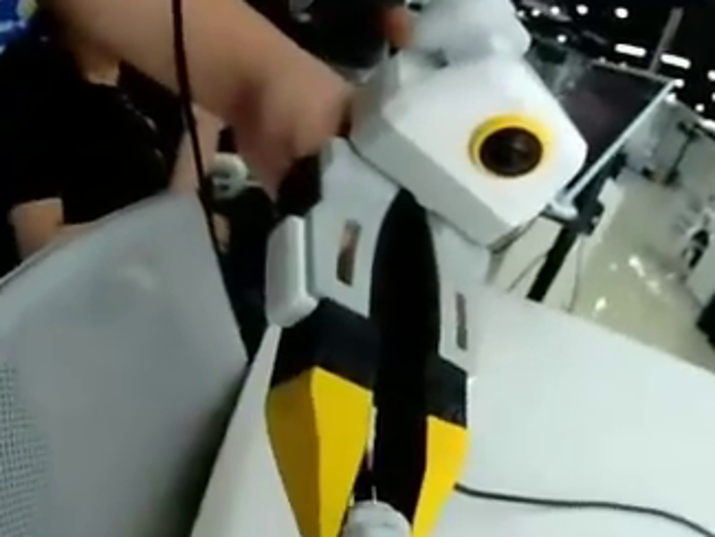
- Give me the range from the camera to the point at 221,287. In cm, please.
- 37.7 cm
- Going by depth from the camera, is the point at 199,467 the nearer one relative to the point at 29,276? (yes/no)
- no
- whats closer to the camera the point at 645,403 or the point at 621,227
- the point at 645,403
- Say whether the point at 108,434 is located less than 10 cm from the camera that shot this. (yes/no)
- no
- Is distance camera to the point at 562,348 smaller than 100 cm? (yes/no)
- yes
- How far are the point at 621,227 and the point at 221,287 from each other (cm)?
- 465.8 cm
